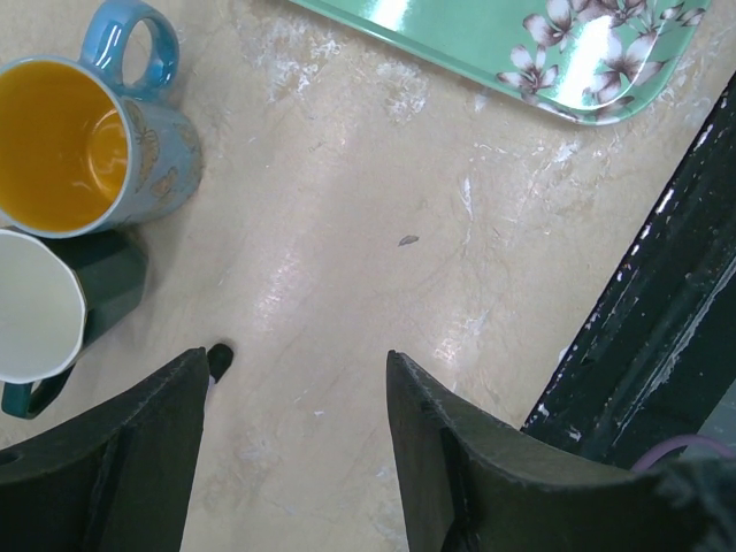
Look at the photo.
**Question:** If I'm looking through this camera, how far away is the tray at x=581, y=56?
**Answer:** About 31.4 cm from the camera.

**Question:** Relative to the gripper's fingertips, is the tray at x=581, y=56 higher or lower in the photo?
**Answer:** In the photo, the tray at x=581, y=56 appears higher than the gripper's fingertips.

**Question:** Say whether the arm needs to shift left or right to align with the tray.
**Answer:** That's right.

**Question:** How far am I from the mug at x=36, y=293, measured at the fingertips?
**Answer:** 18.4 cm in a straight line.

